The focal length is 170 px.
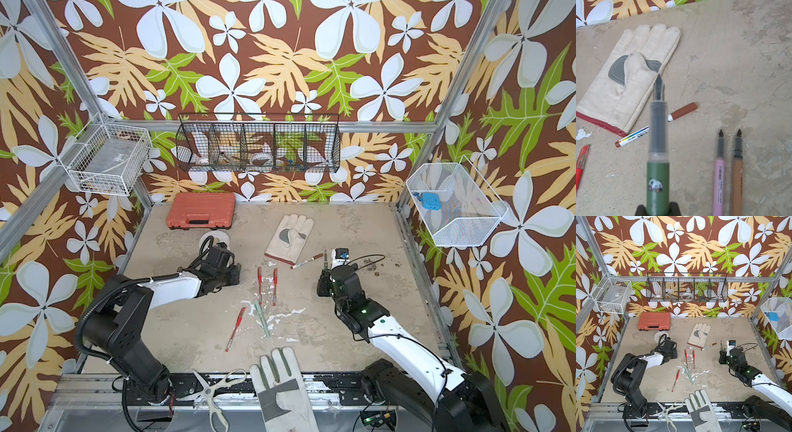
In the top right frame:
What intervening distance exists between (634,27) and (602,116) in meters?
0.246

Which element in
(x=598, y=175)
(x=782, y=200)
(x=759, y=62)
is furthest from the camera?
(x=759, y=62)

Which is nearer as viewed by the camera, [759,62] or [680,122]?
[680,122]

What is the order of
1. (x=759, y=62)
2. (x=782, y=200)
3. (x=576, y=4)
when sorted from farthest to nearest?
(x=576, y=4), (x=759, y=62), (x=782, y=200)

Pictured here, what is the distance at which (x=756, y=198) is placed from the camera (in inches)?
8.49

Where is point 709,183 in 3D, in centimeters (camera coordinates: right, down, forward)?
(3.0, 9.0, 22.7)

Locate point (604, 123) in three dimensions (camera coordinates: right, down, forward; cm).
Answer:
(-13.5, 2.5, 27.7)

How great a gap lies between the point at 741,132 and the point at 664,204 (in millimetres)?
199

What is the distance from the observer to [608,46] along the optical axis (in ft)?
1.316

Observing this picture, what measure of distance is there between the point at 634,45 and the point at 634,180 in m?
0.261

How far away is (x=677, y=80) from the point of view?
0.321m

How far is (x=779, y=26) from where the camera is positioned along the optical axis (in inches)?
14.17

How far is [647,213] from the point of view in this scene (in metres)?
0.080

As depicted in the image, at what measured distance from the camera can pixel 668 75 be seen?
0.329 m

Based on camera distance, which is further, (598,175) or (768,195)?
(598,175)

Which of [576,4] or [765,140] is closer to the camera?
[765,140]

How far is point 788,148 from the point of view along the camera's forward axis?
243 millimetres

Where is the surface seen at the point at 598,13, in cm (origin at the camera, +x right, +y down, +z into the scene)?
(-24.8, -25.8, 48.0)

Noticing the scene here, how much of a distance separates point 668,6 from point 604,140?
1.259 ft

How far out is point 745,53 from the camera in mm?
337

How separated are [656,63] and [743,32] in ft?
0.577

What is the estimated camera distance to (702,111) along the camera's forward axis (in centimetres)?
28.3

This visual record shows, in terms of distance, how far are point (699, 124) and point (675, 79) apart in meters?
0.097
